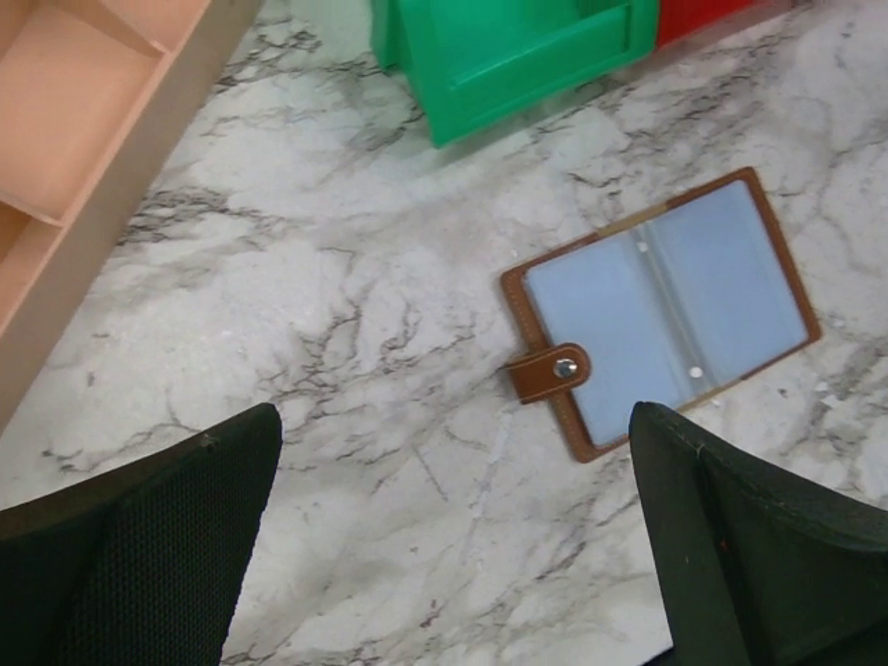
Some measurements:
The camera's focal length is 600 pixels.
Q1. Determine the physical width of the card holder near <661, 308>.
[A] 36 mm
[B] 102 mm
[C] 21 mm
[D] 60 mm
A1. [B] 102 mm

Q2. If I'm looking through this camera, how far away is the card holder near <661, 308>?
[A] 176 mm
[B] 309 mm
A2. [B] 309 mm

